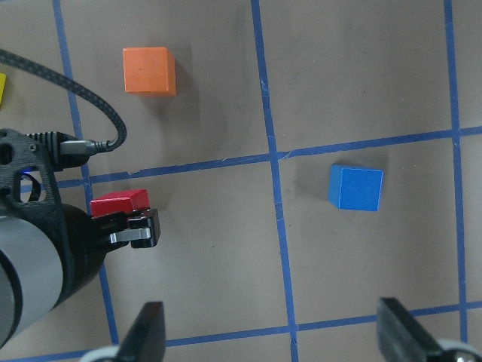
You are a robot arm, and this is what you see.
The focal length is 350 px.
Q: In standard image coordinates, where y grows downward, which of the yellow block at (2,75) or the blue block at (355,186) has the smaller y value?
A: the yellow block
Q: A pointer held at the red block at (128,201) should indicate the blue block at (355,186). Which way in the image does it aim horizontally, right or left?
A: right
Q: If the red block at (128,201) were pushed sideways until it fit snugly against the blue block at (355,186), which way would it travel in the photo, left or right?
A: right
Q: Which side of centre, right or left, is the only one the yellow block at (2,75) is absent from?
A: right
